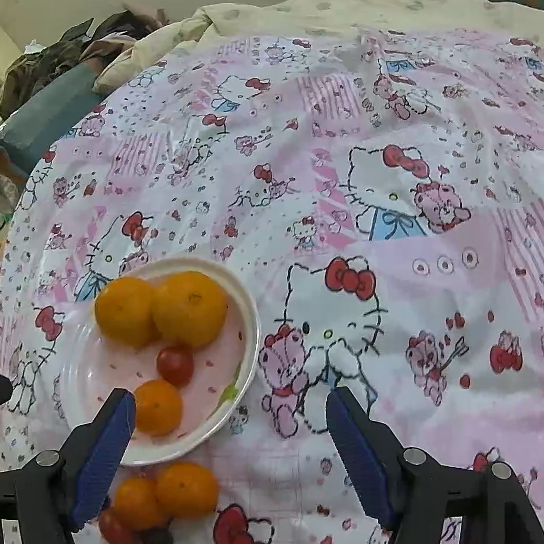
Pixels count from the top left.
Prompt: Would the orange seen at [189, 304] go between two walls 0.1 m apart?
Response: Yes

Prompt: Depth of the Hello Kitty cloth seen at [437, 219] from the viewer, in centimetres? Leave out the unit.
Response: 23.0

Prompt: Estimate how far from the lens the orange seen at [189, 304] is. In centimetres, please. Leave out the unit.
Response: 25.0

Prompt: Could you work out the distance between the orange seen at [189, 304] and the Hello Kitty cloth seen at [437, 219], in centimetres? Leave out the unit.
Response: 22.3

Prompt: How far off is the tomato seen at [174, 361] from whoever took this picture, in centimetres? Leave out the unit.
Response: 25.4

